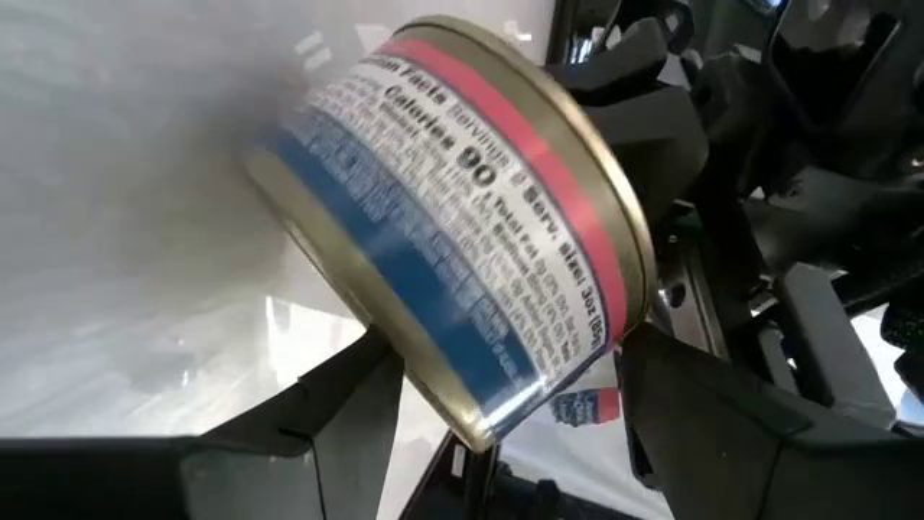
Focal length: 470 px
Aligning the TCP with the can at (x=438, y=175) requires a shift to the left.
